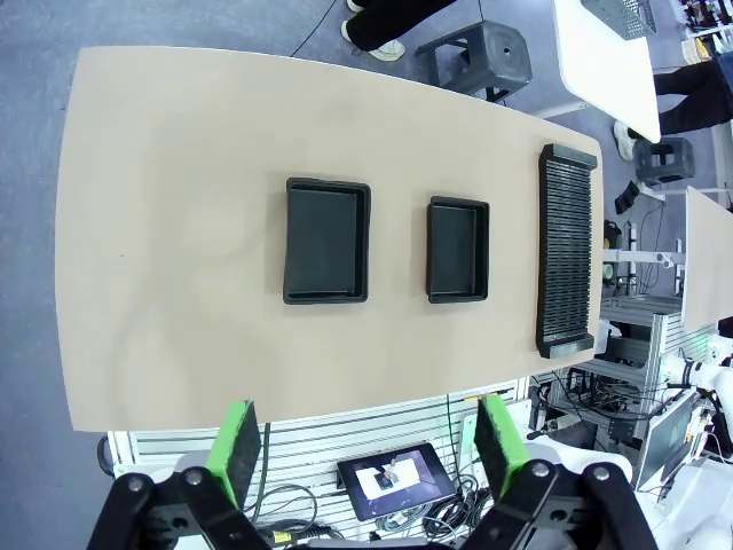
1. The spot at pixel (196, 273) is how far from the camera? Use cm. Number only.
57.5
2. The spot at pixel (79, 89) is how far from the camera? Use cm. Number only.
46.4
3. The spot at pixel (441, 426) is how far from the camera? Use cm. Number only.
96.7
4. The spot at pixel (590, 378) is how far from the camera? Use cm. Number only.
202.7
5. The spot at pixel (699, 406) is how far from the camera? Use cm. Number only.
178.6
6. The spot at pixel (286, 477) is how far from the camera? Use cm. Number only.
80.9
